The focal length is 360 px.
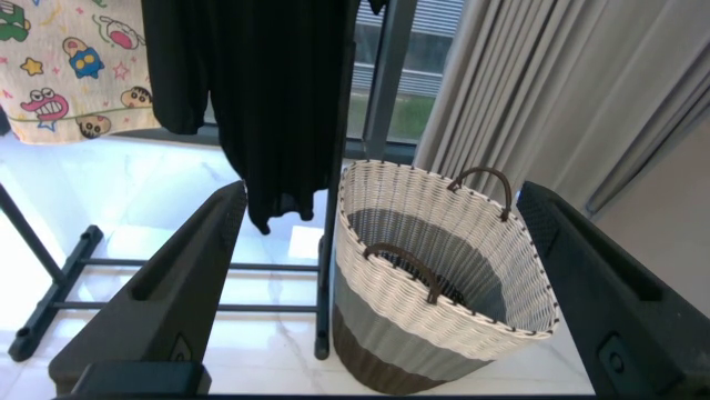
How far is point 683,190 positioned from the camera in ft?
3.998

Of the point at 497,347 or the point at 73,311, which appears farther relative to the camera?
the point at 73,311

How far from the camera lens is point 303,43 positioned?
57.0cm

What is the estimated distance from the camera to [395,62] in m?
1.234

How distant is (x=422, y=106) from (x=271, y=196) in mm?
992

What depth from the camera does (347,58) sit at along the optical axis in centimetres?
60.4

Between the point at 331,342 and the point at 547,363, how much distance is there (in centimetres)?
61.6

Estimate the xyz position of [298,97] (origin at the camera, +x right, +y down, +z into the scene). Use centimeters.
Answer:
(-9.3, -18.2, 61.5)

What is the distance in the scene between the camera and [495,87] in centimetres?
114.3

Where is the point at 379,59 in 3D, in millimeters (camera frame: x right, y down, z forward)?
(98, -516, 1284)

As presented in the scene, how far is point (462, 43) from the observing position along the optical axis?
1077 millimetres

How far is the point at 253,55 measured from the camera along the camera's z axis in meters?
0.529

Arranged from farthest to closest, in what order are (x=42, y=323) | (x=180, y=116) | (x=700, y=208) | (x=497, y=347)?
(x=700, y=208) → (x=42, y=323) → (x=497, y=347) → (x=180, y=116)

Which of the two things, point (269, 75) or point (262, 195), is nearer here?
point (269, 75)

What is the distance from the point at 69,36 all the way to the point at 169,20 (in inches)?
7.71

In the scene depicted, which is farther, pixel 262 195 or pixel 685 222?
pixel 685 222

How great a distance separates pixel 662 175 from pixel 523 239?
1.002m

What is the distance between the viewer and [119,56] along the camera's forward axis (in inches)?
21.97

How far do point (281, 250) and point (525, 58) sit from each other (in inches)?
38.15

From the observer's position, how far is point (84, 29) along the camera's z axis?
1.671 feet

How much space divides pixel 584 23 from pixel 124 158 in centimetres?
162.0

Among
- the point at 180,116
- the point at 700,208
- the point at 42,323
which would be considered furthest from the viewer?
the point at 700,208

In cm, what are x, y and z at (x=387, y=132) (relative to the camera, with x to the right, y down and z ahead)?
(14.3, -28.6, 146.2)
